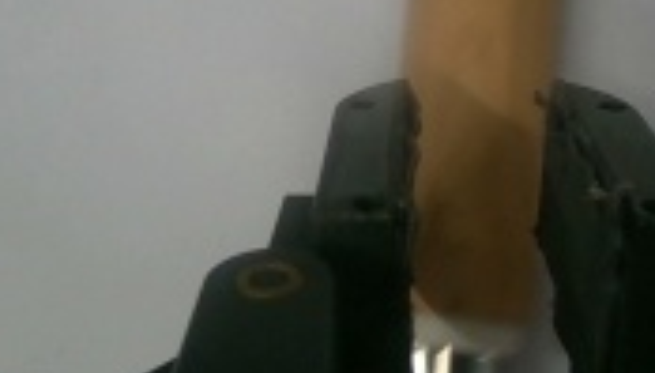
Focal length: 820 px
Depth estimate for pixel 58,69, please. Approx. 0.165 m.
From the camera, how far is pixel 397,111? Approx. 0.100 m.
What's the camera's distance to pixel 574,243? Approx. 0.087 m.
